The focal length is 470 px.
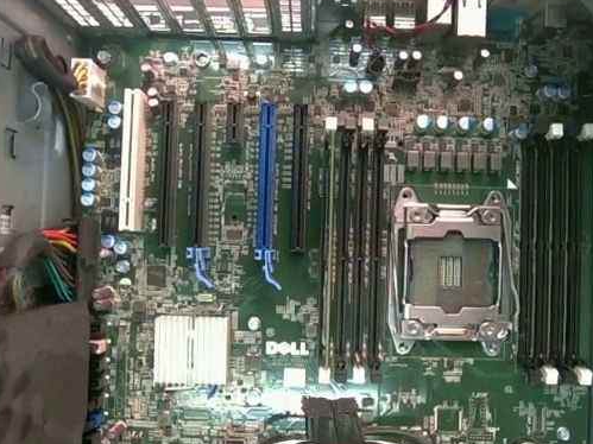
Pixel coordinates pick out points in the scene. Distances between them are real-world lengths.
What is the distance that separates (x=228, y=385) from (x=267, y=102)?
0.176m

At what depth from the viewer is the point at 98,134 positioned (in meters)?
0.300

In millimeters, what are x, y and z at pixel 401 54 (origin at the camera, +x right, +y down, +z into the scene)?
(64, -103, 287)

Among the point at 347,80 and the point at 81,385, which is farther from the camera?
the point at 347,80

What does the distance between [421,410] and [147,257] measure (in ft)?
0.643

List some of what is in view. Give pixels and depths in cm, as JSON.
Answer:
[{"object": "ribbed silver heatsink", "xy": [193, 350], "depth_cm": 28.3}, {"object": "green motherboard", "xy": [465, 384], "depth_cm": 28.7}]

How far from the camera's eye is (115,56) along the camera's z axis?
302mm

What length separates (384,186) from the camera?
294 millimetres

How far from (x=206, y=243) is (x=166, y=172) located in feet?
0.163

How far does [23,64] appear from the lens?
0.783ft

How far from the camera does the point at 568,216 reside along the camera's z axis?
290mm

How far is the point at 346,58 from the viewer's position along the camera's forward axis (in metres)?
0.300

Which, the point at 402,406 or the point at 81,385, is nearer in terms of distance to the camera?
the point at 81,385

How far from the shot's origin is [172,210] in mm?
294

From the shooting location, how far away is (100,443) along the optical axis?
0.283 metres

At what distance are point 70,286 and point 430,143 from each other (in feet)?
0.764

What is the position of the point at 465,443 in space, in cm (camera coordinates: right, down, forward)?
(10.6, 13.9, 28.5)
